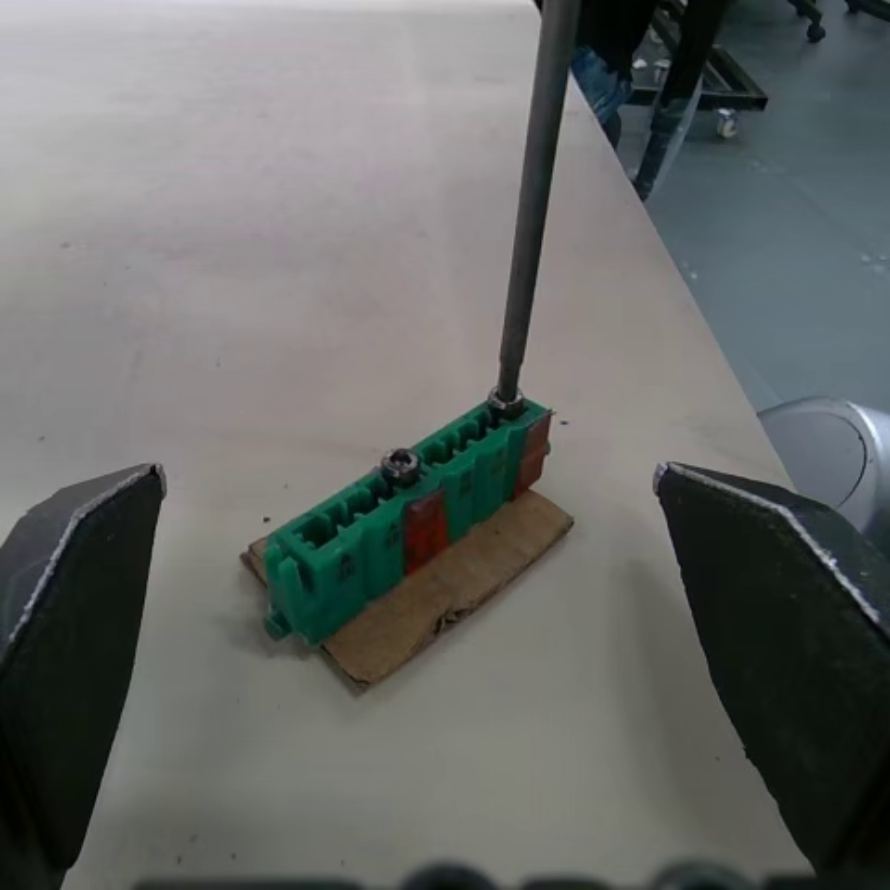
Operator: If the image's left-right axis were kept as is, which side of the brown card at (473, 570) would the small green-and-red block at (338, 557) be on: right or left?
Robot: Left
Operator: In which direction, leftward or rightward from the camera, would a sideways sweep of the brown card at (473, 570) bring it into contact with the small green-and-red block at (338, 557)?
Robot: Leftward
